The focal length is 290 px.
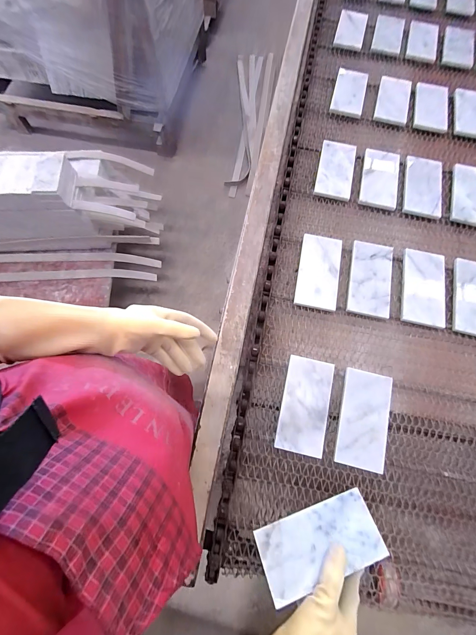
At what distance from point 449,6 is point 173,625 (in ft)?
8.210

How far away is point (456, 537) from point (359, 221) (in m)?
0.602

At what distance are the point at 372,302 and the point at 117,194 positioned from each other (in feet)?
3.525

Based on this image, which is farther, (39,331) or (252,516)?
(252,516)

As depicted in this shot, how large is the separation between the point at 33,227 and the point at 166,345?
100.7 cm

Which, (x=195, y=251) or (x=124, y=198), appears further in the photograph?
(x=195, y=251)

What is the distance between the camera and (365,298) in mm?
569

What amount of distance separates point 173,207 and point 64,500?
1749 mm

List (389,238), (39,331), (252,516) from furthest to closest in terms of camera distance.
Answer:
1. (389,238)
2. (252,516)
3. (39,331)

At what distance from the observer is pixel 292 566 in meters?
0.373

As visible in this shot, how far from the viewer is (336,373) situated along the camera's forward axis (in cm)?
53.8

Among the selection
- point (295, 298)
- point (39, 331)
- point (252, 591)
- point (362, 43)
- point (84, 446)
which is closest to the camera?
point (84, 446)

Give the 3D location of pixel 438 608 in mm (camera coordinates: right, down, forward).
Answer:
(322, 468, 477)

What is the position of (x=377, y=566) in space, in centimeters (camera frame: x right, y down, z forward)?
(21.9, 38.8, 46.2)

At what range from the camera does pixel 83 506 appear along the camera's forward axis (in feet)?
0.605

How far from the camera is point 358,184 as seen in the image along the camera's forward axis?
690 millimetres

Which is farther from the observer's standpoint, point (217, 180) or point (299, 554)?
point (217, 180)

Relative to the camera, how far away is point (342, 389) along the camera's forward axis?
0.520m

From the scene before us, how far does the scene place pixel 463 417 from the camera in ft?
1.753

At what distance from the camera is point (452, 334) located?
22.76 inches

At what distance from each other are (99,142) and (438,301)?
2129 mm

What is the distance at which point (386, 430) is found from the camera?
1.636 ft

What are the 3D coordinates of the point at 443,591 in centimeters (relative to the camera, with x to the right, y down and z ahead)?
(32.0, 42.3, 45.9)
